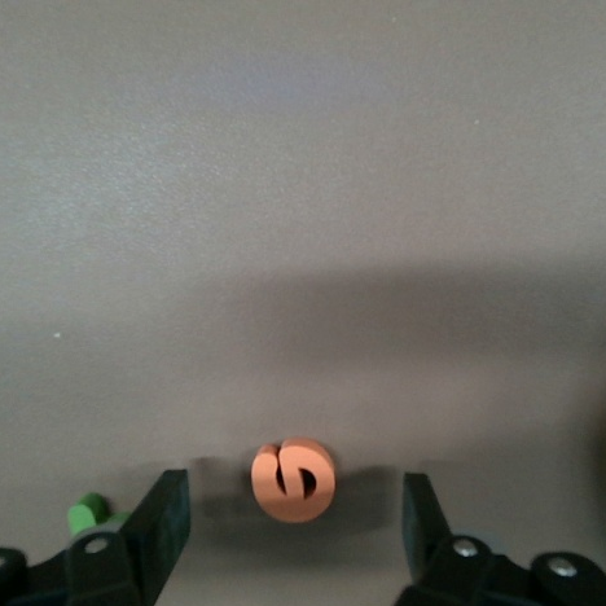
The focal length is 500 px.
Pointing the fingers straight at the orange letter calls for a shift of 0.1 centimetres to the left and 0.9 centimetres up.
